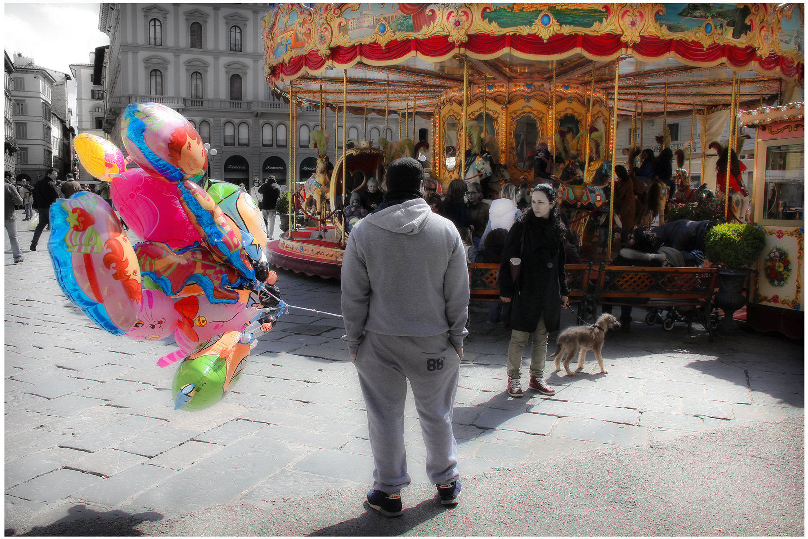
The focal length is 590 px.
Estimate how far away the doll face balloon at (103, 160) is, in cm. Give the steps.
Edge pixels: (78, 134), (111, 180)
Physical size ~ 28.2 cm
Size in pixels = sqrt((111 - 78)**2 + (180 - 134)**2) = 57 px
Distance from the camera = focal length * physical size / size in pixels = 590 * 28.2 / 57 = 291.9 cm
